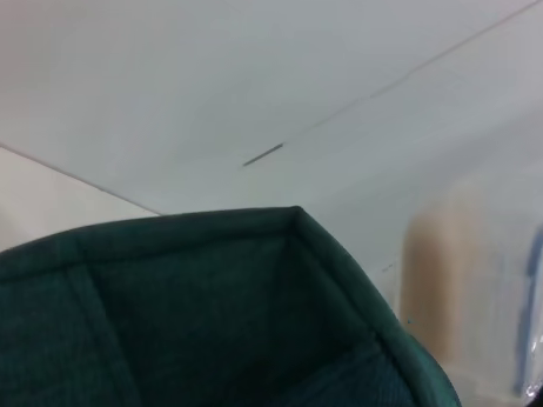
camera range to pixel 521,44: 66 cm
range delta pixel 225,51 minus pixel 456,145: -34 cm
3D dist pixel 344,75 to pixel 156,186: 20 cm
